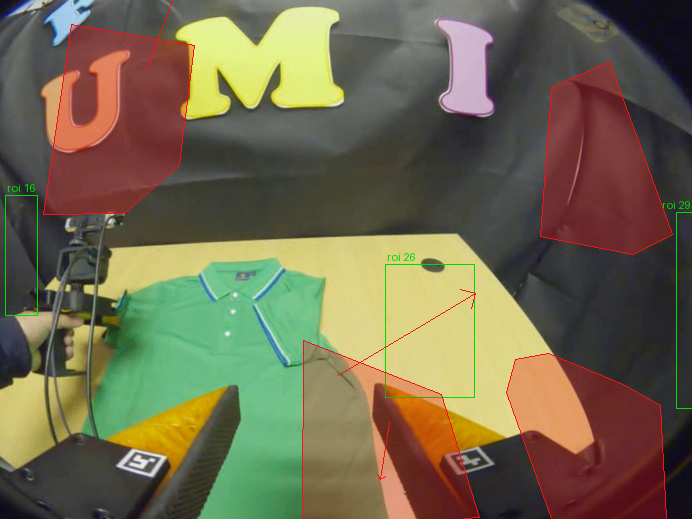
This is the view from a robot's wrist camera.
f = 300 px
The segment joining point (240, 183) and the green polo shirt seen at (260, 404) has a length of 52 centimetres.
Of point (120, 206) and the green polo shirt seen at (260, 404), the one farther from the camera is point (120, 206).
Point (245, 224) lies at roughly 67 centimetres from the camera.
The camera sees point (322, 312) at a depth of 49 centimetres.
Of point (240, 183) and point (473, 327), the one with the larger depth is point (240, 183).
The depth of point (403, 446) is 9 centimetres.
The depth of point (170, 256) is 62 centimetres.
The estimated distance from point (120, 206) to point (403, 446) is 80 centimetres.
